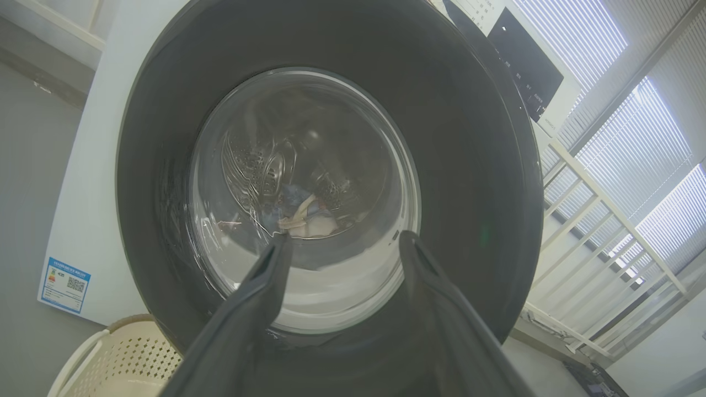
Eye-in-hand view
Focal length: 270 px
Is the gap between the camera and the spot at column 101, row 172 smaller than 20 cm? Answer: no
Please identify which of the blue label sticker @ column 65, row 286 and the spot at column 74, row 365 is nearest the camera. Answer: the spot at column 74, row 365
Tell me how far into the scene the spot at column 580, row 256 sits, measured from the camera. [cm] Answer: 154.1 cm
Is the spot at column 611, row 175 at a shallower depth than the spot at column 646, row 330? Answer: yes
So how far away from us is the spot at column 578, row 320 in this picture? [cm] Answer: 177.8 cm
Please report the distance between the lens and the spot at column 57, row 187. [cm] Answer: 59.1 cm
